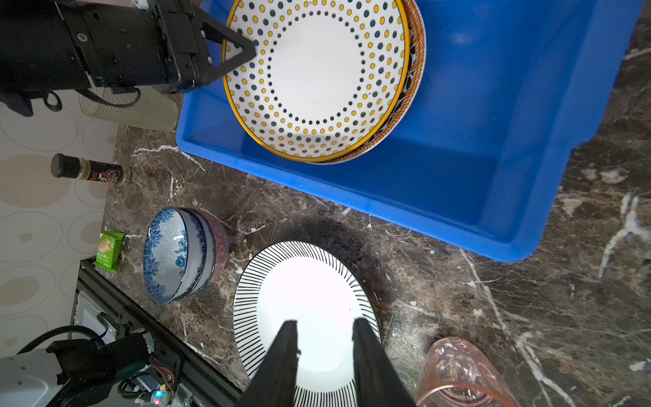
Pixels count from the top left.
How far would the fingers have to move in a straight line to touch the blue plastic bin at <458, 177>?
About 21.3 centimetres straight-line.

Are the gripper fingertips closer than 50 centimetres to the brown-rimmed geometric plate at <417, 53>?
Yes

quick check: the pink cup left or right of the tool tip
The answer is right.

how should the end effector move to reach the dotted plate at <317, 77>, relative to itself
0.6 centimetres left, 8.9 centimetres up and 24.1 centimetres forward in the hand's frame.

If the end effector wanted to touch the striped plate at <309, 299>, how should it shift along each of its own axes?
The fingertips will meet the striped plate at <309, 299> after a gripper-frame move of 1.9 centimetres left, 15.8 centimetres down and 15.5 centimetres forward.

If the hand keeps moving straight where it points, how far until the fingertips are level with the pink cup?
3.7 centimetres ahead.

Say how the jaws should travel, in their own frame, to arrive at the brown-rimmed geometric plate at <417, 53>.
The fingertips will meet the brown-rimmed geometric plate at <417, 53> after a gripper-frame move of 9.0 centimetres right, 10.8 centimetres up and 19.0 centimetres forward.

